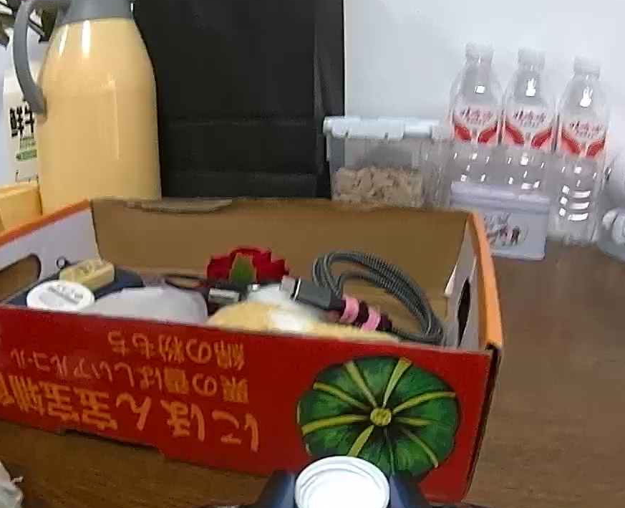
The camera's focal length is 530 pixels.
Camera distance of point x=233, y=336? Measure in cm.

I'd estimate 18.4 centimetres.

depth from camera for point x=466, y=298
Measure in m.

Its depth is about 0.296 metres.

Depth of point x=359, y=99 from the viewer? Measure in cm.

Close to 65.8 centimetres.

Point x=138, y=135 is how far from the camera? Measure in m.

I'd estimate 0.537 metres.

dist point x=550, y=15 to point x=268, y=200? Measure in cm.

Straight line: 43.0 centimetres.

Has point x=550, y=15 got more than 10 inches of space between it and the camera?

Yes.

